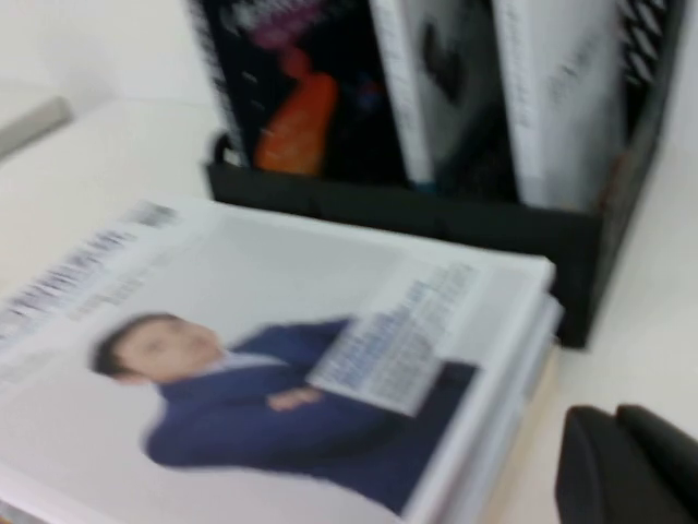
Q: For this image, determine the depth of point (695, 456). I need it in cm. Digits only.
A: 9.5
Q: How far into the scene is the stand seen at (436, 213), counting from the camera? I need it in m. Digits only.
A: 0.354
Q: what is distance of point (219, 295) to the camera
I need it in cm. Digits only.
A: 36.1
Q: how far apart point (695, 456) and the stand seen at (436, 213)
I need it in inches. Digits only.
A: 10.5
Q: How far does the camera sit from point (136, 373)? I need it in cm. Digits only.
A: 31.8
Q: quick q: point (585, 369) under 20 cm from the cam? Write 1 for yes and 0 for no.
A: 0
